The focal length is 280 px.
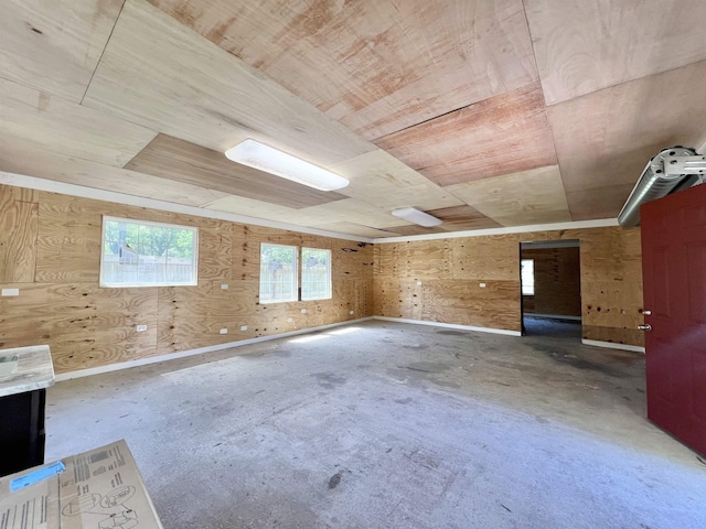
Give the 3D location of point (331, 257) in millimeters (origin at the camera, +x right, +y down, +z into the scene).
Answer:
(-579, -193, 7508)

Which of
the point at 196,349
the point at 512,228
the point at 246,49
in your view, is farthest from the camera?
the point at 512,228

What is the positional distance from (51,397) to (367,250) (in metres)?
7.05

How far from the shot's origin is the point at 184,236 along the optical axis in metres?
4.75

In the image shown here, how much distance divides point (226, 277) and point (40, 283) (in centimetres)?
233

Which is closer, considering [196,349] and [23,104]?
[23,104]

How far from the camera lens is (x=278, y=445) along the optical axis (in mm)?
2227

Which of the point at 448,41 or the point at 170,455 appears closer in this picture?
the point at 448,41

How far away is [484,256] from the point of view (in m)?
6.88

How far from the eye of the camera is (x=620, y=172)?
3.02 m

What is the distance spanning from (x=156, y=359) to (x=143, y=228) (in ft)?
6.70

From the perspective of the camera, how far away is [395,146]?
2.38 meters

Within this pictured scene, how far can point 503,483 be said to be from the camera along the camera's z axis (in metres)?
1.83

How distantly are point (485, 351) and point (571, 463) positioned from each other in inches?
124

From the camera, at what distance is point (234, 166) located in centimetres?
294

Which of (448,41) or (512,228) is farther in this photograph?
(512,228)

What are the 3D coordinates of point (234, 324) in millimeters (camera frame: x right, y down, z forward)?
(-2268, 1150, 5332)

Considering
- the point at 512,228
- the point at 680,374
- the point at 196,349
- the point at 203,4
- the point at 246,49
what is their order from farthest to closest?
the point at 512,228, the point at 196,349, the point at 680,374, the point at 246,49, the point at 203,4

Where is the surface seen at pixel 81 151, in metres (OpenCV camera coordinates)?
(-2.56, -1.06, 2.62)

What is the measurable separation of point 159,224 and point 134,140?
240cm

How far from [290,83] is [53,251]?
402 cm

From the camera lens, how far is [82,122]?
212cm

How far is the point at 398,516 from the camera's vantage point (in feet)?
5.17
